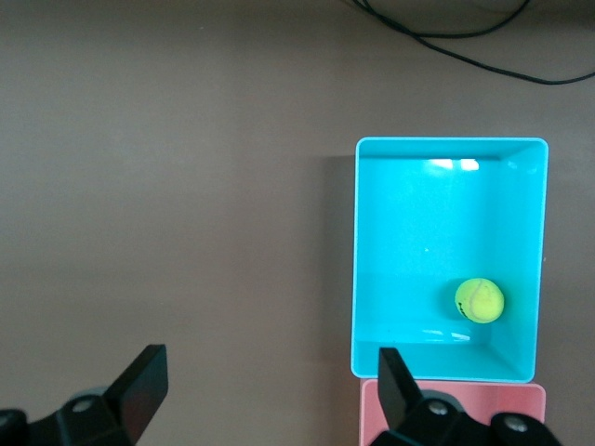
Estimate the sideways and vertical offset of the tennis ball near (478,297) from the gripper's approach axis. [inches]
right by 10.6 / down by 3.3
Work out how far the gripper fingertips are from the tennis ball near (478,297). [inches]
17.3
